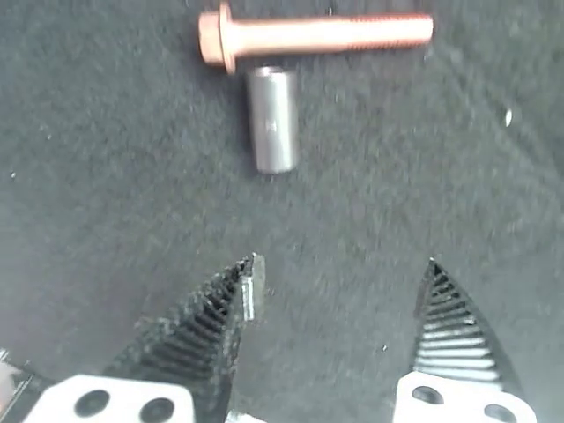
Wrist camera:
Going straight from the point at <97, 266> to the loose bolt at <317, 36> covers 5.5 inches.
The depth of the loose bolt at <317, 36> is 5.6 inches.
The point at <63, 92> is more remote from the camera than the point at <163, 408> by 3.0 inches.
